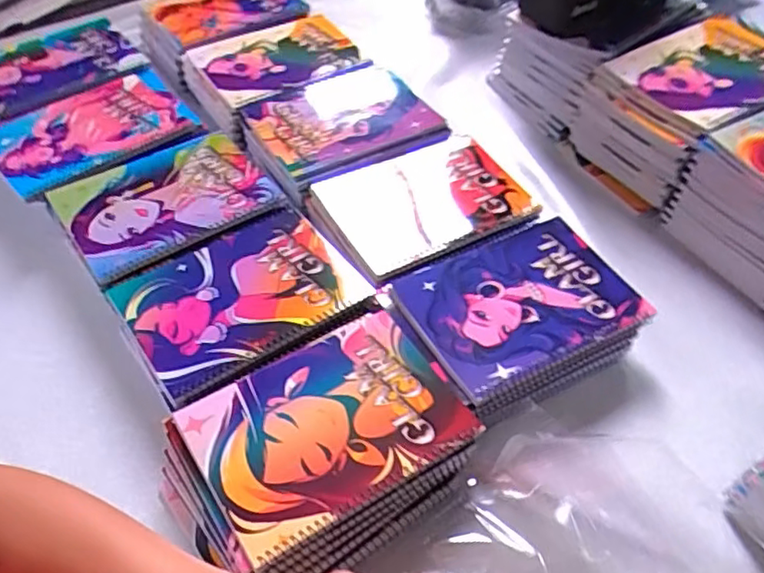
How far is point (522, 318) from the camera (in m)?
0.546
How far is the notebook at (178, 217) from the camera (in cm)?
63.4
